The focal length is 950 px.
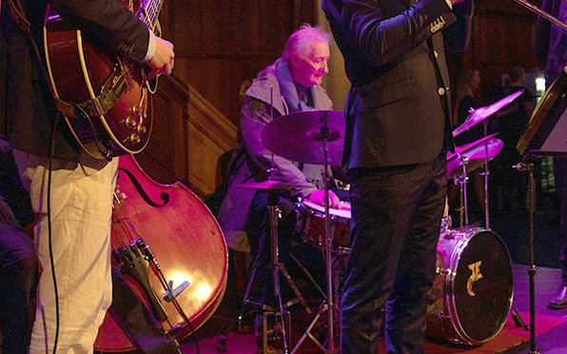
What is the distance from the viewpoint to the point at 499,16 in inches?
464

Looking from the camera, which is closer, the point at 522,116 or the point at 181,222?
the point at 181,222

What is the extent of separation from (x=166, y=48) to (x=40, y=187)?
1.56ft

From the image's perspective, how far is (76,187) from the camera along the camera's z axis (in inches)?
99.6

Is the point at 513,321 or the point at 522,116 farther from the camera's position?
the point at 522,116

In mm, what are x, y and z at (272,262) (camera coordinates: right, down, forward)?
(-42, 376, 4294)

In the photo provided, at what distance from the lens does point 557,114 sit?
2789 mm

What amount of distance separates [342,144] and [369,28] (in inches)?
51.1

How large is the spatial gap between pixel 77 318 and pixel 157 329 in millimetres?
859

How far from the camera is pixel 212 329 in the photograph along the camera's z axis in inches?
192

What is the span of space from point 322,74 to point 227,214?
85cm

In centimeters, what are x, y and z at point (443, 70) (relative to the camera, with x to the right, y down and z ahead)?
(50, -33, 294)

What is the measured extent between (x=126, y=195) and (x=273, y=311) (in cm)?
101

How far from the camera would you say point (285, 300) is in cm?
480

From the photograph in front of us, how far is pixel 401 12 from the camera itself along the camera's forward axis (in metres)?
2.87

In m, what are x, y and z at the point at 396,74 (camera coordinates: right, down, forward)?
(0.34, -0.31, 2.85)

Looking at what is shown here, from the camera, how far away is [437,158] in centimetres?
294

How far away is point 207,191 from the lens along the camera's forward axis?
21.7 ft

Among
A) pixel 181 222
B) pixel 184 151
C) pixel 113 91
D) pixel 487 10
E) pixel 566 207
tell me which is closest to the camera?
pixel 113 91

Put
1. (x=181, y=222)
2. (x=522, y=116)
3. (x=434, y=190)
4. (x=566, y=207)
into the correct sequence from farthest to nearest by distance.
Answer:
(x=522, y=116) → (x=566, y=207) → (x=181, y=222) → (x=434, y=190)

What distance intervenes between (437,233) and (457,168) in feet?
3.76

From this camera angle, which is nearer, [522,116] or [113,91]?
[113,91]

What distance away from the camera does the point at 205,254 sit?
3950 mm
